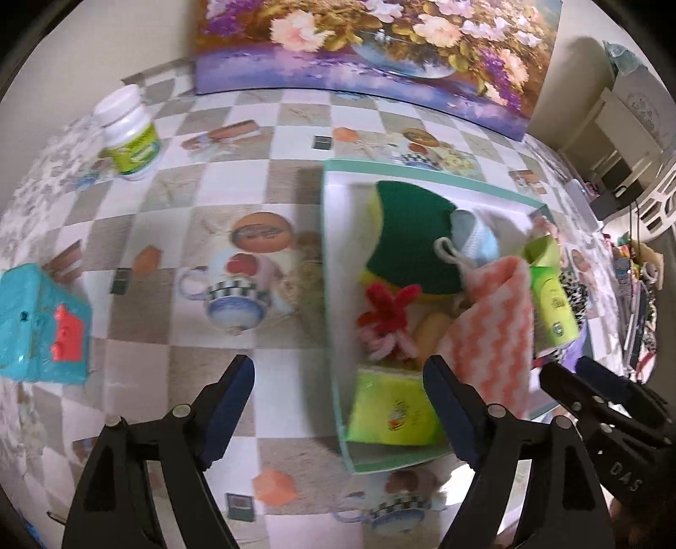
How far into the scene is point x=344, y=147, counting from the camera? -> Maybe 0.253 metres.
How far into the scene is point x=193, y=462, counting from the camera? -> Maybe 0.049 metres.
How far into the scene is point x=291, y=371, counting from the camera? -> Maybe 0.168 metres.
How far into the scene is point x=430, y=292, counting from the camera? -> Maybe 0.170 metres.
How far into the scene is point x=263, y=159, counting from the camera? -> Maybe 0.232 metres.
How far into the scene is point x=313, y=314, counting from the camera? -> Maybe 0.184 metres.
